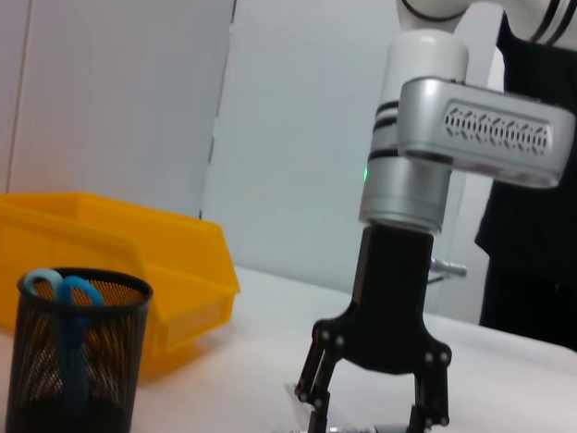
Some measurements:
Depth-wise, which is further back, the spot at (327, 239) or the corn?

The camera can't see the corn from here.

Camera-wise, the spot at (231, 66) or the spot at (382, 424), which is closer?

Going with the spot at (382, 424).

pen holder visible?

yes

